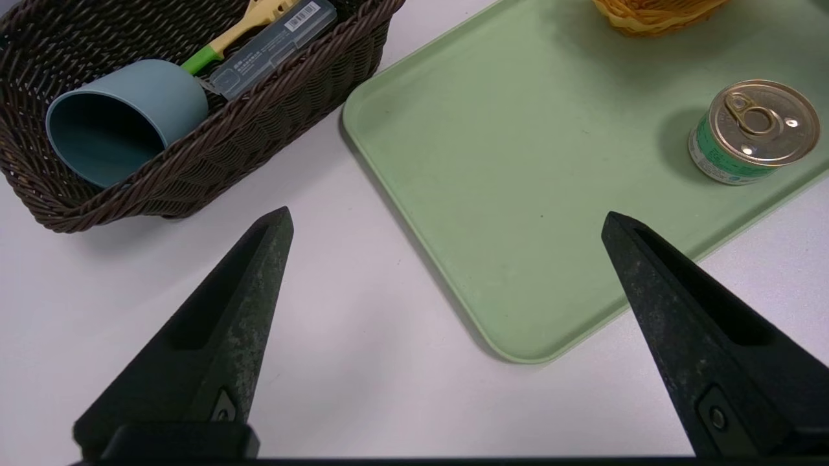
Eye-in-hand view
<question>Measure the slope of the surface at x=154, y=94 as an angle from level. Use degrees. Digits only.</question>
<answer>64</answer>
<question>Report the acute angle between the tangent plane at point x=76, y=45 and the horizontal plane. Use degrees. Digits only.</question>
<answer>81</answer>
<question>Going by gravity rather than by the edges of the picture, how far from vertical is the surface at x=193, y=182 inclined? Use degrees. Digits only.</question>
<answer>20</answer>
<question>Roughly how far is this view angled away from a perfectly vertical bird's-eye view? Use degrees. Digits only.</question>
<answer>20</answer>
